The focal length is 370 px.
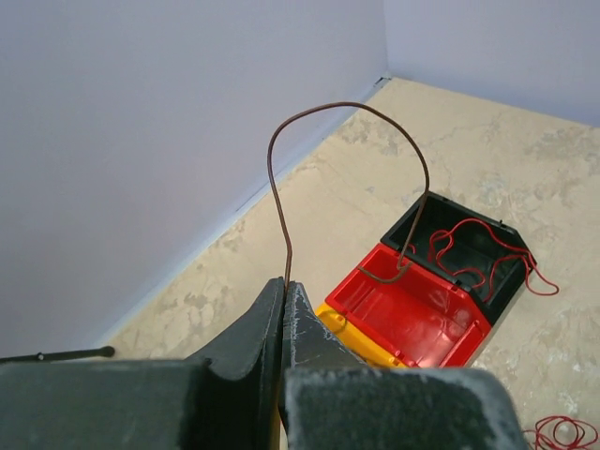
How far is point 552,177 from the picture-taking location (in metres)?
0.62

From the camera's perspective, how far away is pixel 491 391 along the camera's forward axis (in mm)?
33

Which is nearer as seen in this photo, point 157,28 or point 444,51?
point 157,28

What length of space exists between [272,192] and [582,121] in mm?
617

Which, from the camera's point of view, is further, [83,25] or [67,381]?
[83,25]

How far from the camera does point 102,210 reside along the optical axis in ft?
1.88

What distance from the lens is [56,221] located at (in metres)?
0.53

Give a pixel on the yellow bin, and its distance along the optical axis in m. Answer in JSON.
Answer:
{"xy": [356, 339], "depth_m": 0.459}

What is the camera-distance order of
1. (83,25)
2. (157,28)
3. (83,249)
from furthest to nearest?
(83,249) → (157,28) → (83,25)

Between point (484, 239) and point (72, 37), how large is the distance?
620 mm

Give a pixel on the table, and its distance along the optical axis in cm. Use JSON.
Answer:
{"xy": [487, 141], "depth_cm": 70.7}

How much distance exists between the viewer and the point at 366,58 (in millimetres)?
866

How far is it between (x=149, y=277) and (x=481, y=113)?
2.429 feet

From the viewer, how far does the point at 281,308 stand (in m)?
0.11

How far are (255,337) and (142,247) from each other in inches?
24.63

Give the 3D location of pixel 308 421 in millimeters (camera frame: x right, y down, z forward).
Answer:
(0, 16, 31)

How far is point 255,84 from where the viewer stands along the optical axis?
67.9 centimetres

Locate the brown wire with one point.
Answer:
[271,159]

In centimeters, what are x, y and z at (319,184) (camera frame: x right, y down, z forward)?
(2.7, -8.9, 74.4)

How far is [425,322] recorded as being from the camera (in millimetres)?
520
